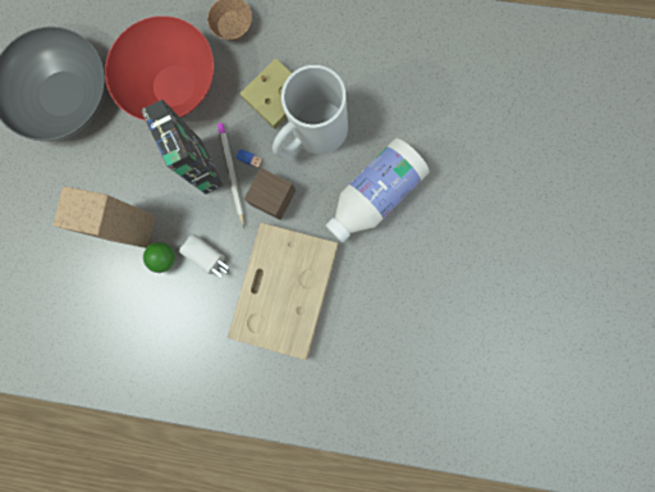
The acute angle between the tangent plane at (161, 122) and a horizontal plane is 0°.
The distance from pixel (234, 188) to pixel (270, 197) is 67 mm.
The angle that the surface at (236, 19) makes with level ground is 1°.
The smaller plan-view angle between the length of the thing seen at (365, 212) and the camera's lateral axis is 45°.
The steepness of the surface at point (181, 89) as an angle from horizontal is 0°.
